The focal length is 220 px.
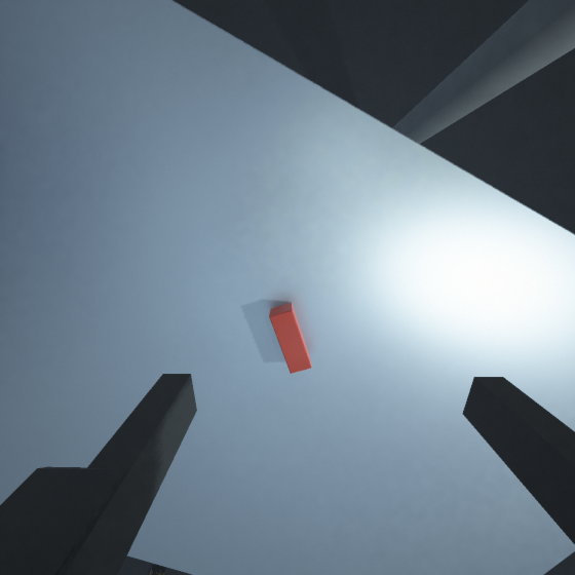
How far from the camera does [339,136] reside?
0.808ft

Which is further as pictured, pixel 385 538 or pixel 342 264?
pixel 385 538

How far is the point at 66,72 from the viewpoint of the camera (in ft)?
0.763

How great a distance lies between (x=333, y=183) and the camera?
0.851 ft

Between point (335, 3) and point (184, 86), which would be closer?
point (184, 86)

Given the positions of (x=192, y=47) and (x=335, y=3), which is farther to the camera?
(x=335, y=3)

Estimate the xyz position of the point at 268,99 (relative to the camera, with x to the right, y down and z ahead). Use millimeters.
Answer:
(-20, -202, 237)

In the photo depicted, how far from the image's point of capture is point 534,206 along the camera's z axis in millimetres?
1111

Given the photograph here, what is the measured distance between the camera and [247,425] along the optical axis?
36.0cm

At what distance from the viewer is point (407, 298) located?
0.297m

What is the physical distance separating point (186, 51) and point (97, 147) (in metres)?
0.142

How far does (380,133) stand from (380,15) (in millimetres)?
1197

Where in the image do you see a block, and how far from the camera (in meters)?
(290,338), 0.283 meters

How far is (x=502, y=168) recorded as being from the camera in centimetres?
106.6

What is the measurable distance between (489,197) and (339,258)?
18.7 cm

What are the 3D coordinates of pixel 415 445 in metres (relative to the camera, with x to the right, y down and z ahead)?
(0.212, 0.262, 0.368)

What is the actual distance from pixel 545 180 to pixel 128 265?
173.4 cm

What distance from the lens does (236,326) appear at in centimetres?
31.1
